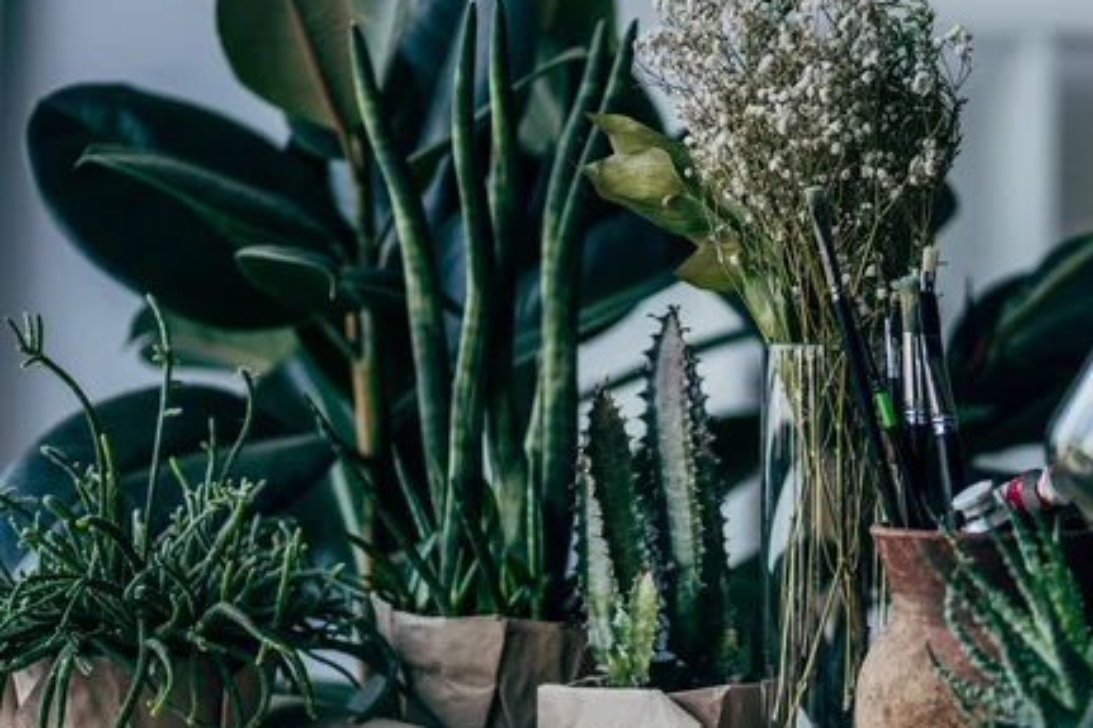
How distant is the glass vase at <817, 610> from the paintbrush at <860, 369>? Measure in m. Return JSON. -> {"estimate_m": 0.13}
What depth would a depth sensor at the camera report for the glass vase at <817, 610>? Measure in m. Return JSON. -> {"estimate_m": 1.47}
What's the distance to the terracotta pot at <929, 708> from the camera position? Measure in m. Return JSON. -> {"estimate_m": 1.34}
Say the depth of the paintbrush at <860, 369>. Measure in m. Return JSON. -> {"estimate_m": 1.42}
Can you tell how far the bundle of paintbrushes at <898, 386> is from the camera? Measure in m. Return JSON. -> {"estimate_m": 1.44}
